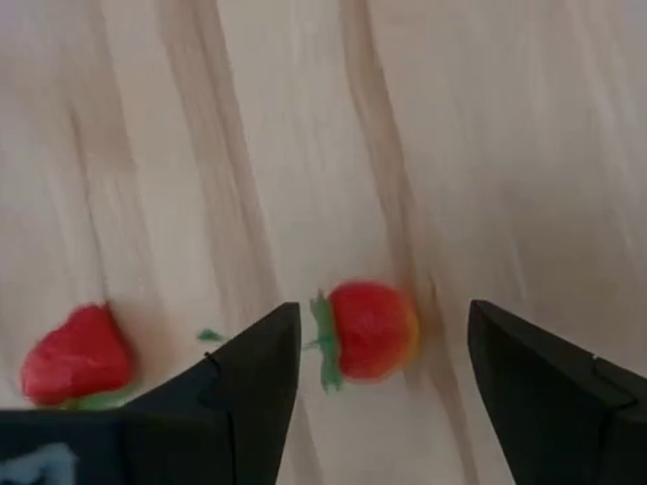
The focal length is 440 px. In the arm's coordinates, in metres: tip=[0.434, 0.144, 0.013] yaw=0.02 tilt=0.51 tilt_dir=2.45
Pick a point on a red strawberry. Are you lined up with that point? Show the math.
Red strawberry: at (368, 330)
Spot straight below the gripper: (384, 318)
Offset right in the image ≈ -0.003 m
Offset up in the image ≈ -0.003 m
Image right, in the arm's axes = (cos(yaw), sin(yaw)) = (cos(0.02), sin(0.02)) = (1.000, 0.020)
Image up, in the arm's axes = (-sin(yaw), cos(yaw)) = (-0.020, 1.000)
Move = offset right × image right + offset up × image up = -0.003 × (1.000, 0.020) + (-0.003) × (-0.020, 1.000) = (-0.003, -0.003) m
Goal = tip + move = (0.434, 0.144) + (-0.003, -0.003) = (0.431, 0.141) m
Distance to move = √((-0.003)² + (-0.003)²) = 0.004 m
Lined up (within 0.02 m)? 0.004 < 0.02, so yes
